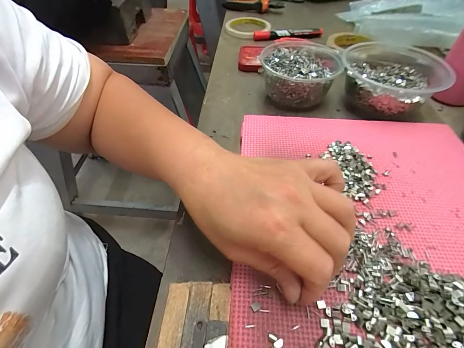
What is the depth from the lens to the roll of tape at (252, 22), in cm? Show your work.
Opposite edges: (224, 27), (271, 27)
Actual span parallel to the image plane ≈ 10.2 cm
Apparent span = 271 - 224 = 47 px
Focal length ≈ 270 px
Depth = focal length * actual span / apparent span = 270 * 10.2 / 47 = 58.6 cm
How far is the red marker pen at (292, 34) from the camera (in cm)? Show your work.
Opposite edges: (253, 36), (322, 33)
Actual span parallel to the image plane ≈ 14.4 cm
Apparent span = sqrt((322 - 253)^2 + (36 - 33)^2) = 69 px
Depth = focal length * actual span / apparent span = 270 * 14.4 / 69 = 56.3 cm
